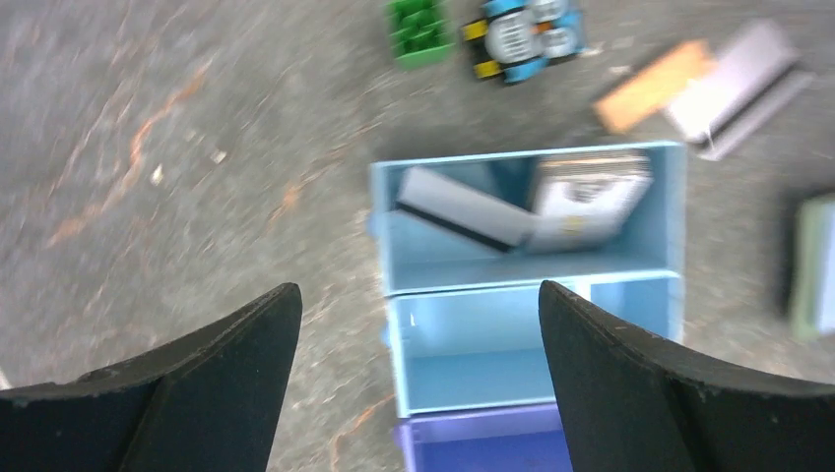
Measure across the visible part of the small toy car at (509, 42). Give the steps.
Actual size ~ 7.7 cm
Opposite edges: (465, 42), (585, 42)
Apparent size = 585 - 465 = 120 px
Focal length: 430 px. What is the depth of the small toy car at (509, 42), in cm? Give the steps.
Distance = focal length * actual size / apparent size = 430 * 7.7 / 120 = 27.6 cm
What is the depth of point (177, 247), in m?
0.311
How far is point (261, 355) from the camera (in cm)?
11.0
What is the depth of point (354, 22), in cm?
28.5
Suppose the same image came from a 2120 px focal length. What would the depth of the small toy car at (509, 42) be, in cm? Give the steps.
Distance = focal length * actual size / apparent size = 2120 * 7.7 / 120 = 136.0 cm
